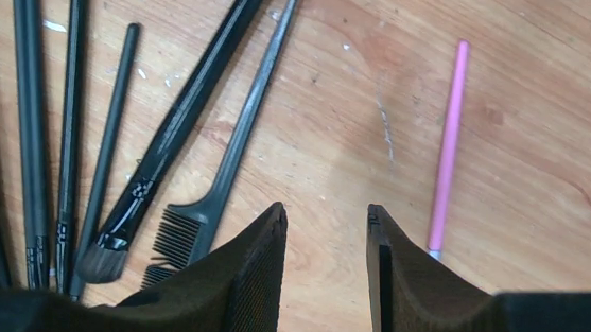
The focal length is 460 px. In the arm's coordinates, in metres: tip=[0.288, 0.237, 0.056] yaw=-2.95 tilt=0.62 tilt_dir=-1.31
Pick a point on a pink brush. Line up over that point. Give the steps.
Pink brush: pixel (454, 105)
Where the gripper would land: (336, 177)
Offset right in the picture ≈ 0.046 m
Offset up in the picture ≈ 0.032 m
Picture right, in the arm's axes = (cos(yaw), sin(yaw)) = (cos(-2.95), sin(-2.95)) = (-0.982, -0.190)
Picture up, in the arm's axes = (-sin(yaw), cos(yaw)) = (0.190, -0.982)
Move = offset right × picture right + offset up × picture up = 0.046 × (-0.982, -0.190) + 0.032 × (0.190, -0.982) = (-0.039, -0.040) m
Target = tip + move = (0.288, 0.237) + (-0.039, -0.040) = (0.249, 0.197) m
Distance to move = √((-0.039)² + (-0.040)²) = 0.056 m
Lined up to begin with (within 0.02 m)? 0.056 ≥ 0.02, so no
